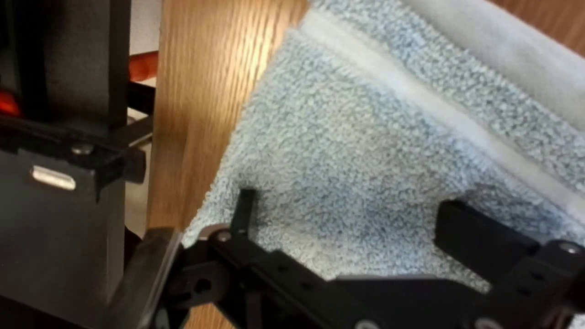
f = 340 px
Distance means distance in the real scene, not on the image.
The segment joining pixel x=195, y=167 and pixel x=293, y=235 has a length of 2.4 inches.
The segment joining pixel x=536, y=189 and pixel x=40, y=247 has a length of 11.1 inches.
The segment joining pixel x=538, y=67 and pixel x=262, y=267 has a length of 4.5 inches.
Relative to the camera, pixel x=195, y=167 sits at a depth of 6.7 inches.
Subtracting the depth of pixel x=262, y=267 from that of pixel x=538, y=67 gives 1.0 inches.
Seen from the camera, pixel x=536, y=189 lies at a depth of 5.0 inches.
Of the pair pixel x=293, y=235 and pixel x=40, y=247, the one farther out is pixel x=40, y=247.
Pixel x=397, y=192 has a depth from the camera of 5.4 inches.
